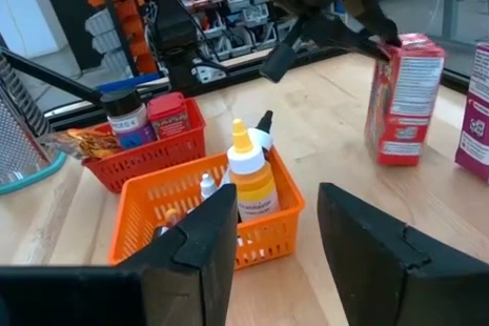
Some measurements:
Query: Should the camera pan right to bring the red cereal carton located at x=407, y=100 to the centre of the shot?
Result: yes
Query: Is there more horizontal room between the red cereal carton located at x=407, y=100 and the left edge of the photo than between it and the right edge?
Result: yes
